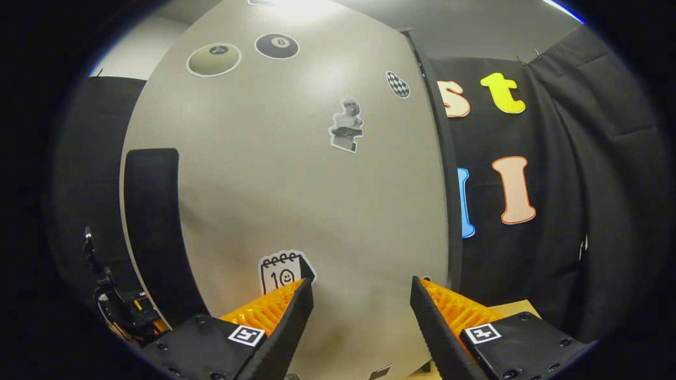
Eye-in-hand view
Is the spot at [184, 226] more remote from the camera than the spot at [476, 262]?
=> No.
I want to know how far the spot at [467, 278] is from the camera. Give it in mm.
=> About 642 mm.
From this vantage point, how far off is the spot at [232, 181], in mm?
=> About 122 mm.
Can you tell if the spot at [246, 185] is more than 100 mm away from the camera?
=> Yes.
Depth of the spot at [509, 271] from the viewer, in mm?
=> About 568 mm.
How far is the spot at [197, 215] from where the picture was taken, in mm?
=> About 106 mm.
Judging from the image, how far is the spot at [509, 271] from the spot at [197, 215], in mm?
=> About 985 mm.
